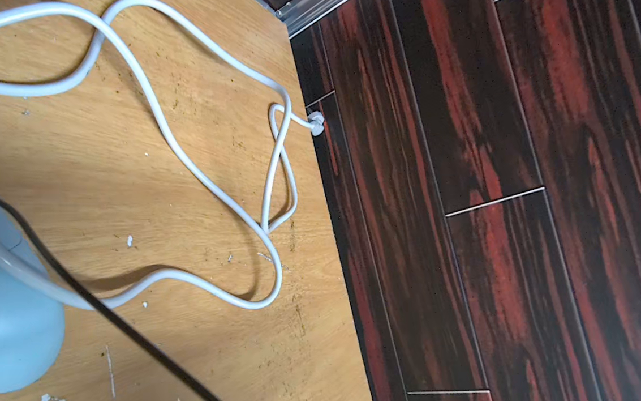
As for point (606, 269) and point (358, 280), the farther away is point (358, 280).
The image puts point (70, 200) at a depth of 23cm.
Seen from the camera, point (625, 387) lies at a depth of 46cm.
